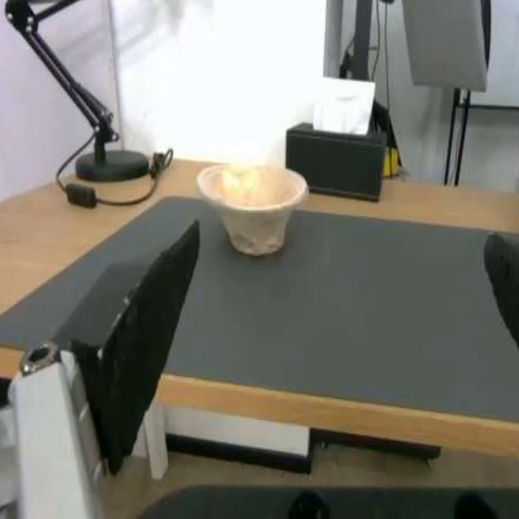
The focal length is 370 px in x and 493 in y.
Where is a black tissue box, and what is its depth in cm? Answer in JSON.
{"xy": [342, 163], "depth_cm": 74.1}
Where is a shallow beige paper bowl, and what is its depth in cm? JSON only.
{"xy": [263, 189], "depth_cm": 59.4}
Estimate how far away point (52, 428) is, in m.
0.062
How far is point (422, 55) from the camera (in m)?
2.031
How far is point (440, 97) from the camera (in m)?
3.038
